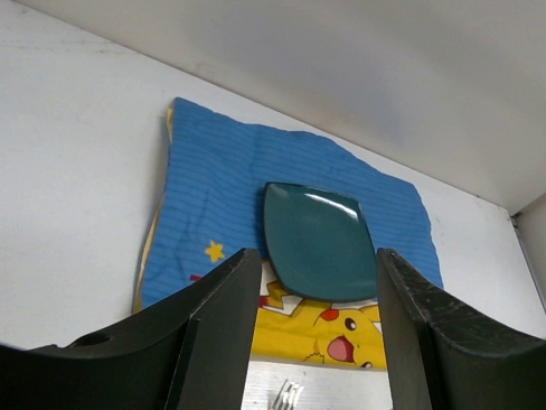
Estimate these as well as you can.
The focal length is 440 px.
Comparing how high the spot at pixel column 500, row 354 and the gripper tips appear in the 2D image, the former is lower.
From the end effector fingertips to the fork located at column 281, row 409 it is 39.1cm.
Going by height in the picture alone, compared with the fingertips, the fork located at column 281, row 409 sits lower.
